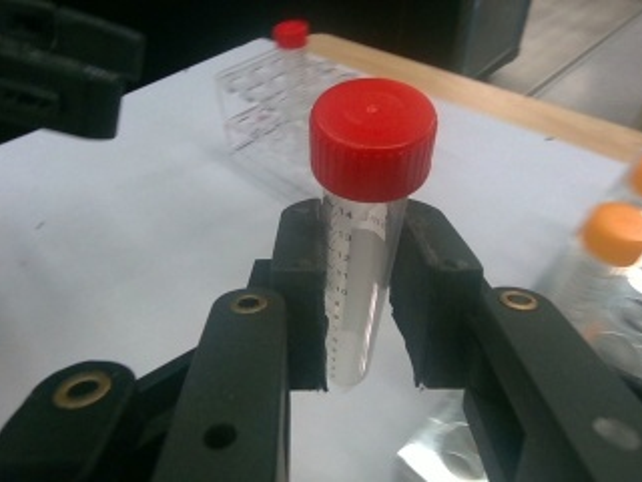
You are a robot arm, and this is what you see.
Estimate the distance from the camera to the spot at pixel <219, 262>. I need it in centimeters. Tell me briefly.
It's about 31.0 centimetres away.
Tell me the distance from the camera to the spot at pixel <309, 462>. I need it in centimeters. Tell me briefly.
Its depth is about 21.3 centimetres.
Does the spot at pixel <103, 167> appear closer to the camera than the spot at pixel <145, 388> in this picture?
nope
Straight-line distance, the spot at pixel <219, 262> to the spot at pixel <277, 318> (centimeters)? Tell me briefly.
My estimate is 25.0 centimetres.
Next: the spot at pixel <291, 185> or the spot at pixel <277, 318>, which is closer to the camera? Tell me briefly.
The spot at pixel <277, 318> is closest.
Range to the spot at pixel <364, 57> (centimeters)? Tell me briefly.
Roughly 58.9 centimetres.
